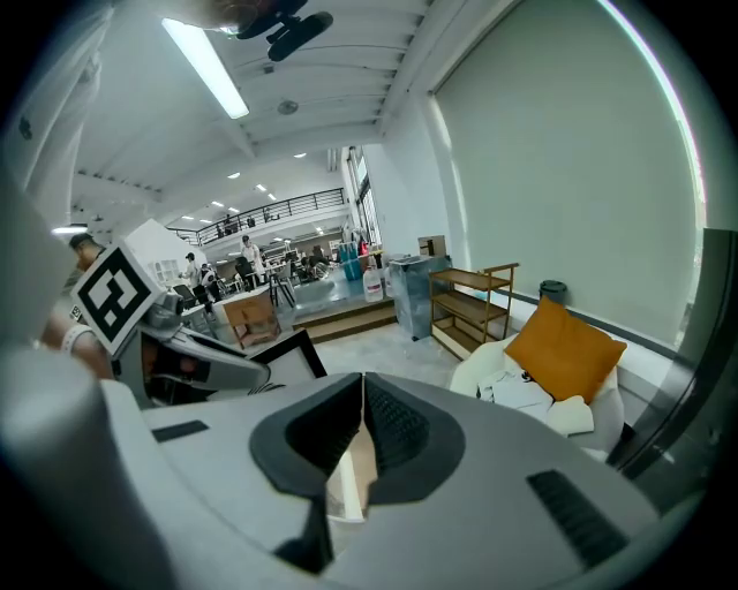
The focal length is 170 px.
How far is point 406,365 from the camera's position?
1398mm

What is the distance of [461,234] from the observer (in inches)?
60.94

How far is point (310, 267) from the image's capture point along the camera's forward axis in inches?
188.64

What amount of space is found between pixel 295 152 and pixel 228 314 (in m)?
2.416

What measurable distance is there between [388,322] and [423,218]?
4.352 ft

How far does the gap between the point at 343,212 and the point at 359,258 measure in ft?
7.249

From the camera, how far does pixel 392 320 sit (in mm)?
2176

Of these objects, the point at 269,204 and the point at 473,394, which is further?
the point at 269,204

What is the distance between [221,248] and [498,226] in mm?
7100

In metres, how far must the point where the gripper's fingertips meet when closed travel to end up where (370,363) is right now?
1.543

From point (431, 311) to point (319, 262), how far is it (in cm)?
393.8

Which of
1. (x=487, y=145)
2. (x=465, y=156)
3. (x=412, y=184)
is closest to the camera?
(x=487, y=145)

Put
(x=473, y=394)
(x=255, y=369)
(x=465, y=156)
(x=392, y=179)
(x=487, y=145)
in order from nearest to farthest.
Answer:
(x=255, y=369), (x=473, y=394), (x=487, y=145), (x=465, y=156), (x=392, y=179)

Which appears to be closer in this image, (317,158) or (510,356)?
(510,356)

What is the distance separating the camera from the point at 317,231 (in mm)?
5235

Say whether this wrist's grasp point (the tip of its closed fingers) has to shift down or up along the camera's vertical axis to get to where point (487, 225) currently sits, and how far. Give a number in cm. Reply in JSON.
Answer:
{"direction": "up", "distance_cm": 63.1}

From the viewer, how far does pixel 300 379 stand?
185 mm

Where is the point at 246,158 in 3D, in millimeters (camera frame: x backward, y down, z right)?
(-1777, -1867, -1702)

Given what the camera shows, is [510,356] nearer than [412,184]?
Yes

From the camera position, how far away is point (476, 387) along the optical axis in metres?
0.773

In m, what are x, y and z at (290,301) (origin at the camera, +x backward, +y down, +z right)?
(-2.800, 0.153, -1.324)

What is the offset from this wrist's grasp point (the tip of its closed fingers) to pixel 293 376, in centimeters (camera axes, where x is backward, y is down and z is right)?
(-7.5, 4.4, -8.0)

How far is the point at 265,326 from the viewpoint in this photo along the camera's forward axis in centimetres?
234.0

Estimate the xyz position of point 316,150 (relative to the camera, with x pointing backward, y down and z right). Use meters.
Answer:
(-2.051, -2.043, -0.747)

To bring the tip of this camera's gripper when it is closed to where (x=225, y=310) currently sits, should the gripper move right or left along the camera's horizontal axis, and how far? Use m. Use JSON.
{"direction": "left", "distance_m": 1.957}

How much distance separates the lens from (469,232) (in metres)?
1.511

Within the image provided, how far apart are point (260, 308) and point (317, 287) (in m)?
1.864
